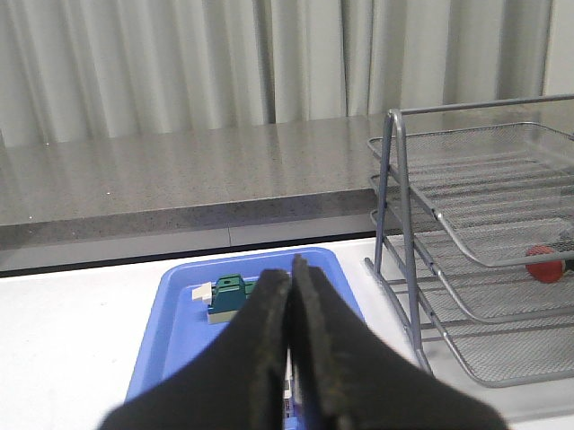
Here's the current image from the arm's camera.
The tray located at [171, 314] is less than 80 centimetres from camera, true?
Yes.

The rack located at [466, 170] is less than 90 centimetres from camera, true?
Yes.

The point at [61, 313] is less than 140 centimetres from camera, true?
Yes.

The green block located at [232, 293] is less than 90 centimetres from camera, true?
Yes.

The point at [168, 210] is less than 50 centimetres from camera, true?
No.

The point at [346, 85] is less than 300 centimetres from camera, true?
Yes.

